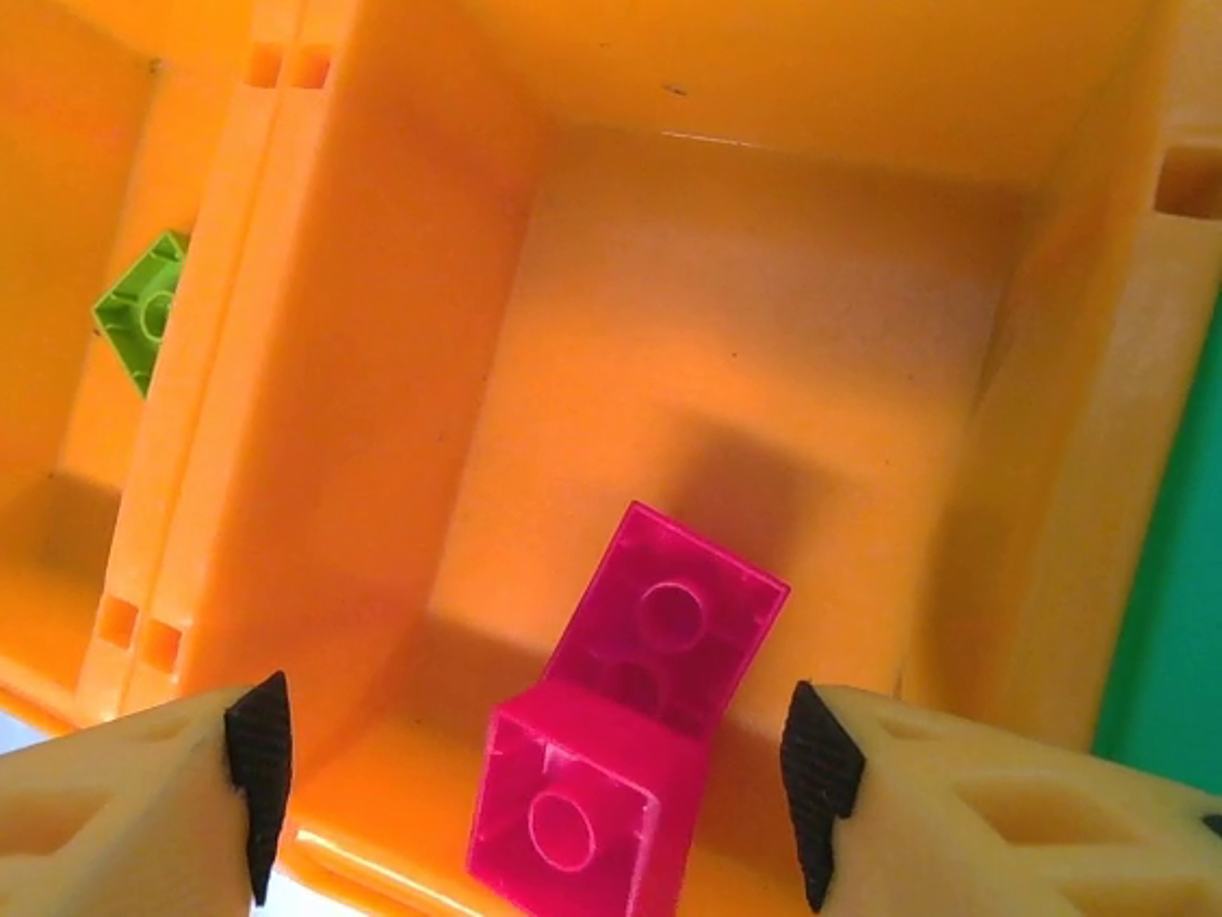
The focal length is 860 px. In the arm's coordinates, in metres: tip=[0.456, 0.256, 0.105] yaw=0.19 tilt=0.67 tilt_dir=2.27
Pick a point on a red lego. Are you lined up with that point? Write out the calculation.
Red lego: at (648, 712)
Going straight down, the gripper lands at: (663, 642)
Gap right in the picture ≈ -0.002 m
Gap up in the picture ≈ -0.013 m
Picture right, in the arm's axes = (cos(yaw), sin(yaw)) = (cos(0.19), sin(0.19)) = (0.982, 0.189)
Picture up, in the arm's axes = (-sin(yaw), cos(yaw)) = (-0.189, 0.982)
Move = gap right × picture right + gap up × picture up = -0.002 × (0.982, 0.189) + (-0.013) × (-0.189, 0.982) = (0.000, -0.013) m
Target = tip + move = (0.456, 0.256) + (0.000, -0.013) = (0.456, 0.243) m
Length of the move = √(0.000² + (-0.013)²) = 0.013 m
Lined up (within 0.02 m)? 0.013 < 0.02, so yes
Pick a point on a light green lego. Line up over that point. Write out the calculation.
Light green lego: at (144, 311)
Going straight down, the gripper lands at: (663, 642)
Gap right in the picture ≈ -0.130 m
Gap up in the picture ≈ 0.074 m
Picture right, in the arm's axes = (cos(yaw), sin(yaw)) = (cos(0.19), sin(0.19)) = (0.982, 0.189)
Picture up, in the arm's axes = (-sin(yaw), cos(yaw)) = (-0.189, 0.982)
Move = gap right × picture right + gap up × picture up = -0.130 × (0.982, 0.189) + 0.074 × (-0.189, 0.982) = (-0.142, 0.048) m
Target = tip + move = (0.456, 0.256) + (-0.142, 0.048) = (0.314, 0.304) m
Length of the move = √((-0.142)² + 0.048²) = 0.150 m
Lined up before the move (within 0.02 m)? 0.150 ≥ 0.02, so no
